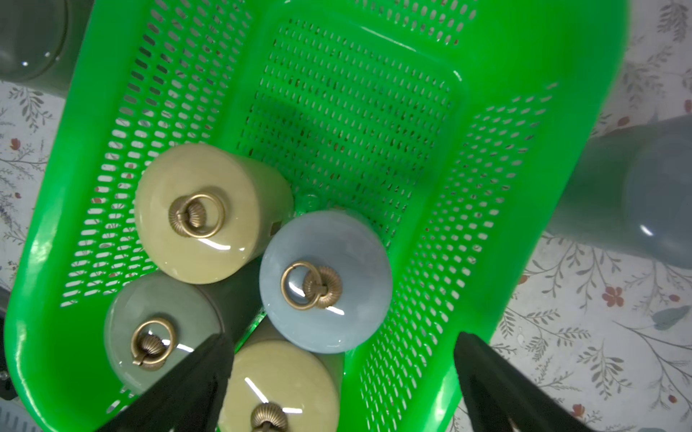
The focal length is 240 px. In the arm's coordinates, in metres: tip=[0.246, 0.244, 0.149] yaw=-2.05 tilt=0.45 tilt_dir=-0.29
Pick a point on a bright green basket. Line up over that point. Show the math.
Bright green basket: pixel (419, 111)
Where the gripper would land: (351, 306)
Gap right in the image: about 0.054 m
Gap up in the image: about 0.132 m
Image right, in the arm's axes = (cos(yaw), sin(yaw)) = (cos(-2.05), sin(-2.05)) = (-0.461, -0.887)
Image up, in the arm's axes = (-sin(yaw), cos(yaw)) = (0.887, -0.461)
Move = gap right * image right + gap up * image up = 0.054 * (-0.461, -0.887) + 0.132 * (0.887, -0.461) = (0.092, -0.109) m
New position = tip + move = (0.246, 0.244) + (0.092, -0.109) = (0.338, 0.135) m
Length of the move = sqrt(0.092^2 + (-0.109)^2) = 0.143 m
Lined up already (within 0.02 m)? 0.143 >= 0.02, so no
